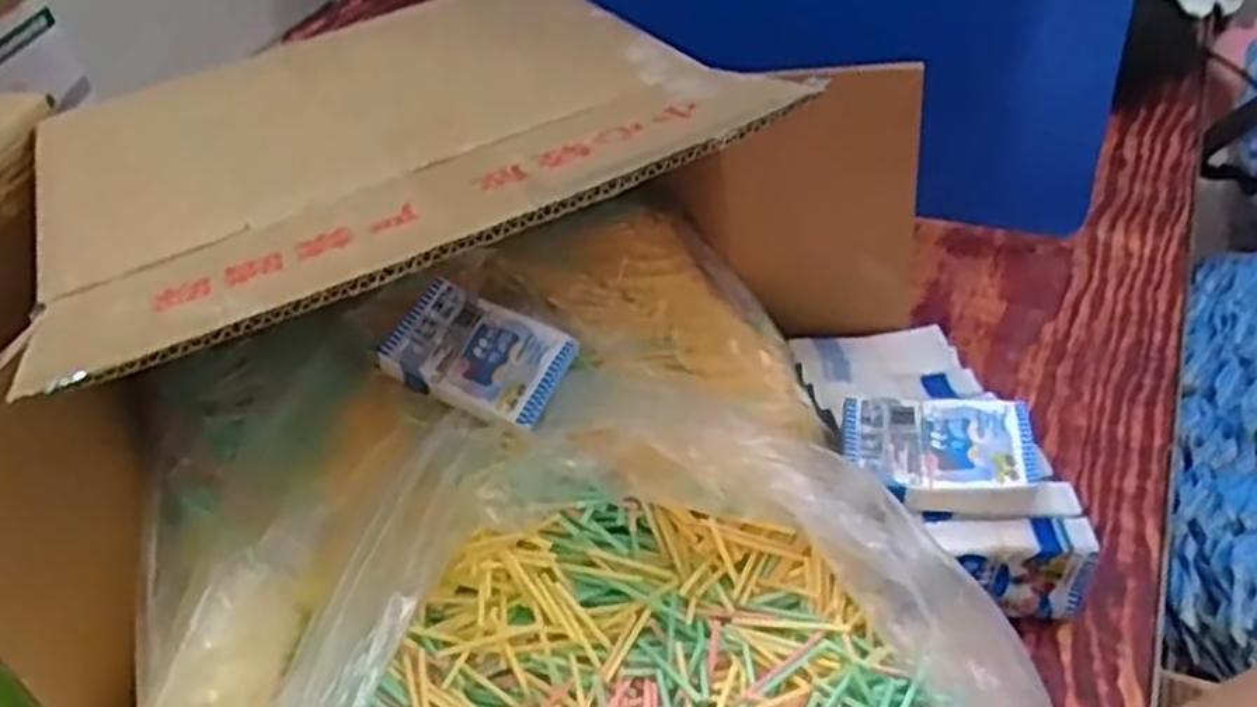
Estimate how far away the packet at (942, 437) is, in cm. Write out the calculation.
Edge pixels: (841, 442), (1034, 444)
True size ≈ 11.4 cm
Apparent size = sqrt((1034 - 841)^2 + (444 - 442)^2) = 193 px
Focal length ≈ 960 px
Distance from the camera = focal length * true size / apparent size = 960 * 11.4 / 193 = 56.7 cm
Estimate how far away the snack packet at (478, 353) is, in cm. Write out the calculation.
Edge pixels: (399, 322), (555, 391)
True size ≈ 10.8 cm
Apparent size = sqrt((555 - 399)^2 + (391 - 322)^2) = 171 px
Distance from the camera = focal length * true size / apparent size = 960 * 10.8 / 171 = 60.6 cm
